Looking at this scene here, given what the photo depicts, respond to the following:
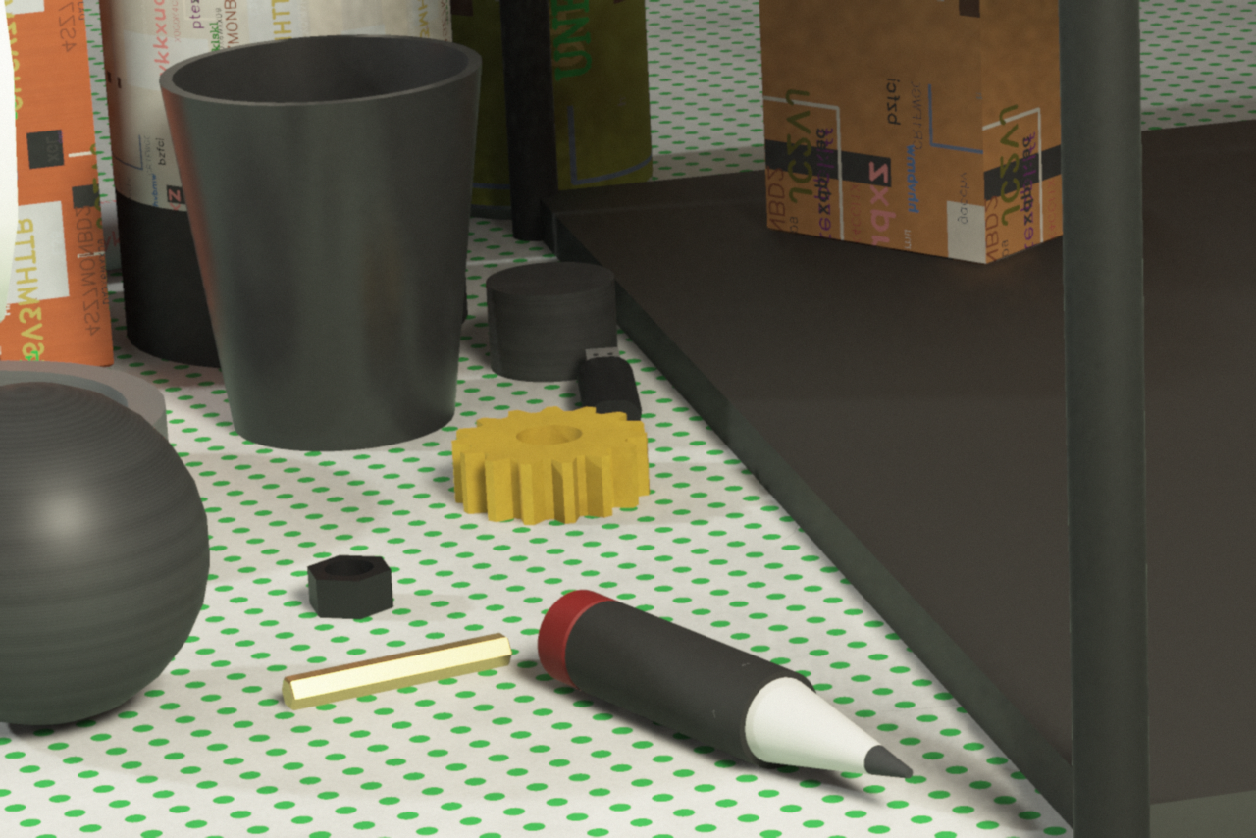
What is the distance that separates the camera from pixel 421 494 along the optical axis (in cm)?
99.2

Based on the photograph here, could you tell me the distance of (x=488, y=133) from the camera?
3.990ft

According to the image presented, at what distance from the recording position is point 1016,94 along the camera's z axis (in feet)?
3.635

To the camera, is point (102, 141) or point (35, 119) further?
point (102, 141)

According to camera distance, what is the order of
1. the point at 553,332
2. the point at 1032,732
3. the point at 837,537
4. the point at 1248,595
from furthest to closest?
the point at 553,332 → the point at 837,537 → the point at 1248,595 → the point at 1032,732

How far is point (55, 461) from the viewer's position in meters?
0.830

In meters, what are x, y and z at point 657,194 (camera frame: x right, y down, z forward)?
(0.008, -0.061, 1.197)

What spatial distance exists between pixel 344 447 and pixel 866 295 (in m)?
0.145

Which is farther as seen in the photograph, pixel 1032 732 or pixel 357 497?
pixel 357 497

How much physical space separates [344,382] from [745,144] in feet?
1.006

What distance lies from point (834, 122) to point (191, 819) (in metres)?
0.377

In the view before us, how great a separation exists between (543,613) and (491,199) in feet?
1.076

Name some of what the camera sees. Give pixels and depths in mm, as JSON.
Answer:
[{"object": "cup", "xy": [331, 230], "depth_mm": 1002}, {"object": "cylinder", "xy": [549, 319], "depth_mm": 1067}]

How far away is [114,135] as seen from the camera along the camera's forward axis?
1.106 meters

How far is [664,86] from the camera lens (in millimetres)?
1378

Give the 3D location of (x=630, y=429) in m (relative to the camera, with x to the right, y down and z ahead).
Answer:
(0.001, 0.002, 0.985)

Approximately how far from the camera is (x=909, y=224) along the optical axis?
1.122 meters

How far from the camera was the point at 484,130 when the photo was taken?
121.6 cm
